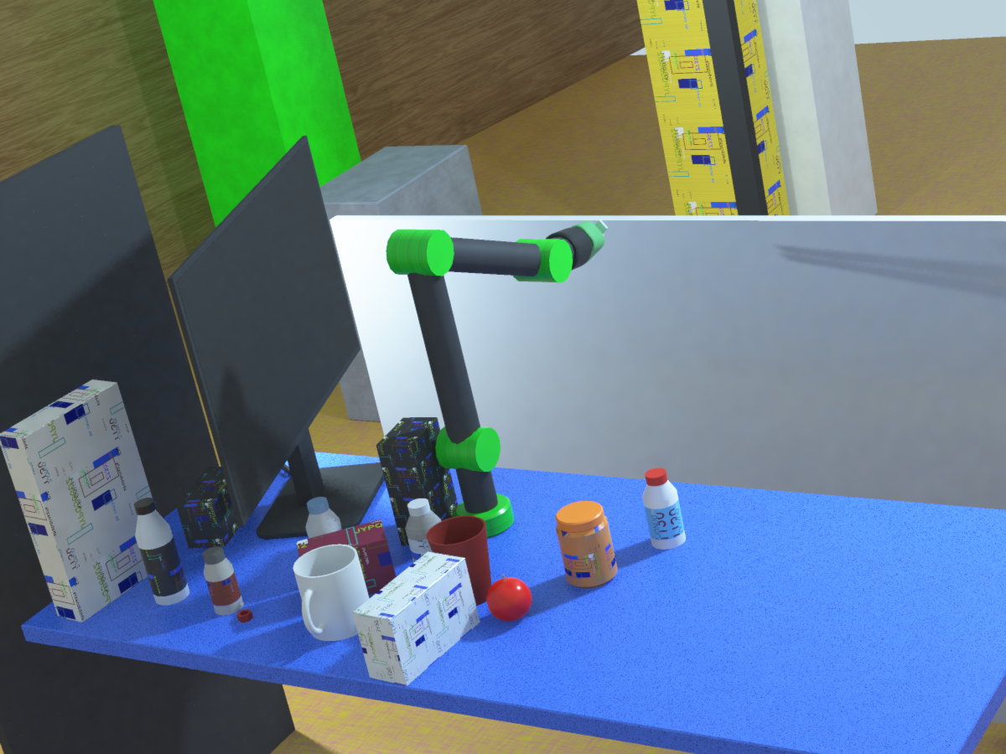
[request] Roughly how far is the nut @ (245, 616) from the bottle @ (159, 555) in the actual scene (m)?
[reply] 0.17
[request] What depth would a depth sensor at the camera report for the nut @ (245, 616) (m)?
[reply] 2.80
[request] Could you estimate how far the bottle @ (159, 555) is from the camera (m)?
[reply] 2.87
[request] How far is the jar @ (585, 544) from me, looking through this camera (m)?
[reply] 2.66
